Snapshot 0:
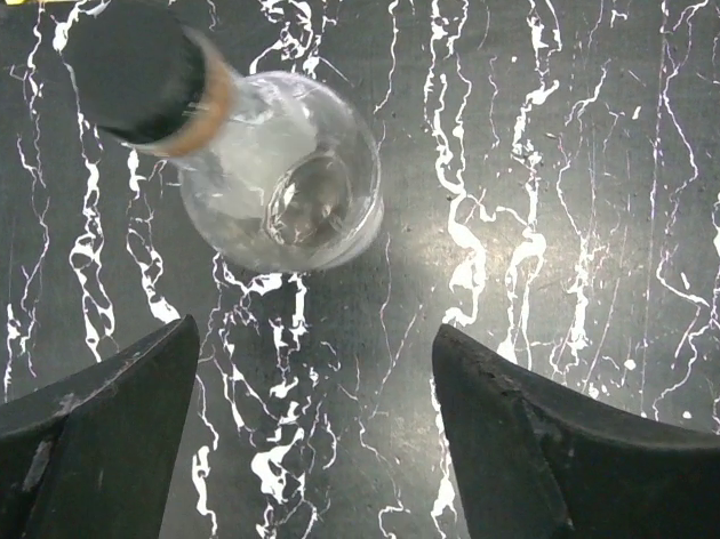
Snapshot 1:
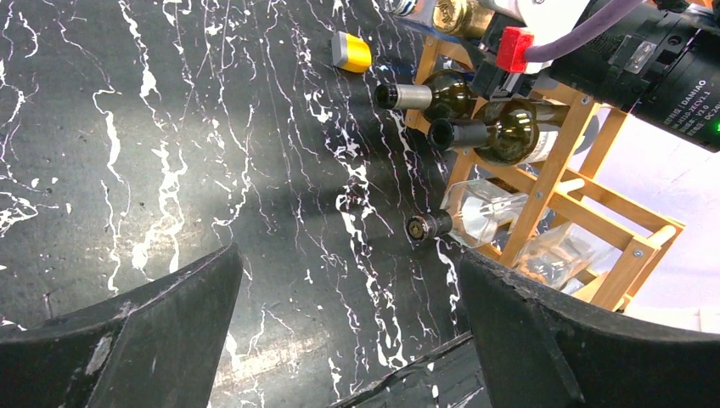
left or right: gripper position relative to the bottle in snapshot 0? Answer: right
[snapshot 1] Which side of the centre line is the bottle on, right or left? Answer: right
